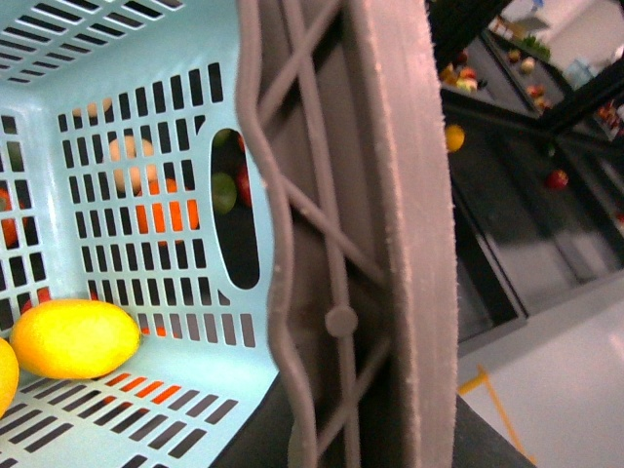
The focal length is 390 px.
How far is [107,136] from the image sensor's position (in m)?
0.28

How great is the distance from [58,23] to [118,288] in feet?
0.59

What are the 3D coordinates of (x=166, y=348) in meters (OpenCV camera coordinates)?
(-0.109, 0.083, 0.291)

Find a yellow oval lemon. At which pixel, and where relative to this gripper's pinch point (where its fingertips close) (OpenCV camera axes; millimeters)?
(74, 338), offset (-169, 46, 159)

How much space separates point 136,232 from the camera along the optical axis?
281 mm

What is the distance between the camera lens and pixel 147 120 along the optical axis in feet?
0.85

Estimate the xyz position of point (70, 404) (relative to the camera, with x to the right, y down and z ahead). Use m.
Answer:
(-0.158, 0.109, 0.253)

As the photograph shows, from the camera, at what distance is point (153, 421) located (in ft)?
0.77

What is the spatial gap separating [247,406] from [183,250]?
0.12 m

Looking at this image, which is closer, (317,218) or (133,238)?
(317,218)

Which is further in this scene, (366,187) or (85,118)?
(85,118)

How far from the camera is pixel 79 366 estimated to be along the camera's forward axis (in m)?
0.26

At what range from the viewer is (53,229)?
300mm

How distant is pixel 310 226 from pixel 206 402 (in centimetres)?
21.7

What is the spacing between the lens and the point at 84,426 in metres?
0.23

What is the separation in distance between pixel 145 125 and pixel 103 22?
0.205ft

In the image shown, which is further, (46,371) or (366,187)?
(46,371)

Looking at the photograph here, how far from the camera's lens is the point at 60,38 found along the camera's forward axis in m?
0.24
